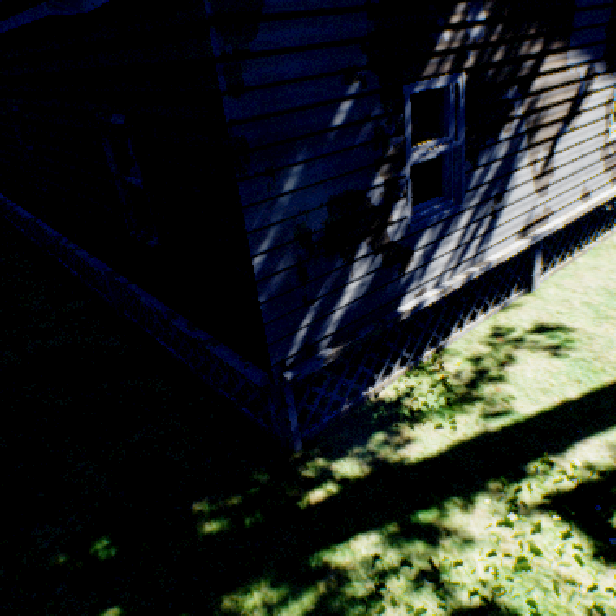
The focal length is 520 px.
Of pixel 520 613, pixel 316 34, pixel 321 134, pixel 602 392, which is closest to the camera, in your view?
pixel 520 613

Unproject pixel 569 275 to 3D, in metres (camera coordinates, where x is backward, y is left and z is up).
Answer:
(-8.69, -4.47, 0.56)

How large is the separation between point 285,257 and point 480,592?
3.27 m

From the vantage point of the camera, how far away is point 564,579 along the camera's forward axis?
4.19 metres

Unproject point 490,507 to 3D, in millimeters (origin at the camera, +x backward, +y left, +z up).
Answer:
(-4876, -1719, -1868)

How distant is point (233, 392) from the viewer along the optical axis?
21.6 feet

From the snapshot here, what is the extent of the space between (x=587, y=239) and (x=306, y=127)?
7.58 meters

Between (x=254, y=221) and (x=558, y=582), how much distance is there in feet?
12.7

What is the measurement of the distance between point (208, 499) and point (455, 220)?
432 centimetres

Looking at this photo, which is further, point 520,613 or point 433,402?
point 433,402

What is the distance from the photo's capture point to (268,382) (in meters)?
5.39

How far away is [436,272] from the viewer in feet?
21.3

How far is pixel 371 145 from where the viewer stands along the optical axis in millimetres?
5165

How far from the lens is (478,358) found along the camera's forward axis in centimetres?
696

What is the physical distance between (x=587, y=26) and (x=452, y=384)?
5.34 metres

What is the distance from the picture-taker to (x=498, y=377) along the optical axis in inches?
258

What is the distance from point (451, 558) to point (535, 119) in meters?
5.62

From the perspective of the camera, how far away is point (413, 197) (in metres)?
10.3

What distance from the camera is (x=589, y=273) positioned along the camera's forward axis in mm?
8657

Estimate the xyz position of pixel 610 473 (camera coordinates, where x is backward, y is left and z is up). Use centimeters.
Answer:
(-503, -296, -161)

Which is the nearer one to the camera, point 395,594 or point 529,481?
point 395,594

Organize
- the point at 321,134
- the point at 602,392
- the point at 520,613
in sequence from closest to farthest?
the point at 520,613
the point at 321,134
the point at 602,392

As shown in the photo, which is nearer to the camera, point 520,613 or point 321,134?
point 520,613
